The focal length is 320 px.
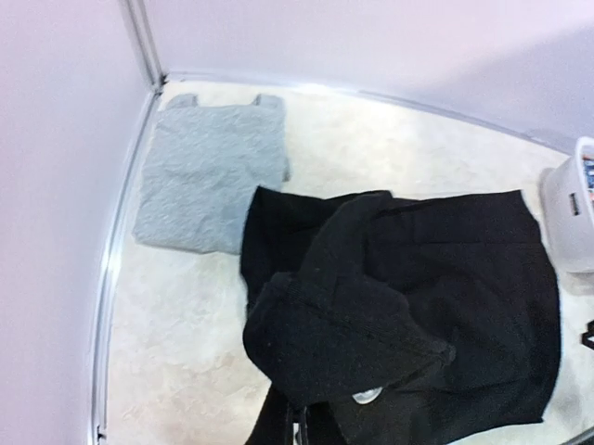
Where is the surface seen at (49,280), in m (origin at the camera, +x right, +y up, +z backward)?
(-0.289, -0.074, -0.291)

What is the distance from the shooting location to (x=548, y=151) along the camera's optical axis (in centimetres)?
60.9

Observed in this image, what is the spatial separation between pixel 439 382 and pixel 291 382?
0.421 metres

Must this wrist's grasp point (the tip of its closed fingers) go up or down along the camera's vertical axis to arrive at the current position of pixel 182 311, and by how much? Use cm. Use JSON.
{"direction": "down", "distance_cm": 7.8}

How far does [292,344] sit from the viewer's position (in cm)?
7.7

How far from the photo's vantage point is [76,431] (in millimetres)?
307

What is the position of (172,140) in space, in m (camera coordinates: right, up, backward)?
(-0.191, 0.121, -0.459)

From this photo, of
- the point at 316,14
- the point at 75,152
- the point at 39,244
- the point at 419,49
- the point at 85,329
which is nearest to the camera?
the point at 39,244

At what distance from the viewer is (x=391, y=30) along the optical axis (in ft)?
1.441

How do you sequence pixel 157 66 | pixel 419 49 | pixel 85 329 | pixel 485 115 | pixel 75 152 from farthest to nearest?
1. pixel 485 115
2. pixel 157 66
3. pixel 419 49
4. pixel 85 329
5. pixel 75 152

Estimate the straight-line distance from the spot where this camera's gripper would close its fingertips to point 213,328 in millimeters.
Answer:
346

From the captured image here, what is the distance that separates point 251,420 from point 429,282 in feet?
1.450

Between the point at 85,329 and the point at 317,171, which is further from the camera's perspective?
the point at 317,171

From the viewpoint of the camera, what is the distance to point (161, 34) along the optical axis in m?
0.461

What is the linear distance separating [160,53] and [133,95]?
0.097 m

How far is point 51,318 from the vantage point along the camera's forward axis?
28.9 centimetres

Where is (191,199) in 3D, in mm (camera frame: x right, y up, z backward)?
(-147, 26, -435)

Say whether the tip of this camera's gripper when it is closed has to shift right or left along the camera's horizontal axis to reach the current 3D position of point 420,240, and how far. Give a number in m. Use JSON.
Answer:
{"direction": "right", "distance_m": 0.202}

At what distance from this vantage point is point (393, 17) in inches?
16.27

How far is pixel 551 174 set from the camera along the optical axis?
53.0 cm

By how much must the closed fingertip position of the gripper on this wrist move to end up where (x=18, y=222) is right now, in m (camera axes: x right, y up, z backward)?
(-0.280, 0.048, -0.142)

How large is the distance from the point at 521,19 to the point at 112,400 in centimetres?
86.3

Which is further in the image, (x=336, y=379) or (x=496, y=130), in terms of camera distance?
(x=496, y=130)

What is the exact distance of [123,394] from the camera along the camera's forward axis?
354mm

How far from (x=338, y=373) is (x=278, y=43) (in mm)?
537

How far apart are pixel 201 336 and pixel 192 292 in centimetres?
6.4
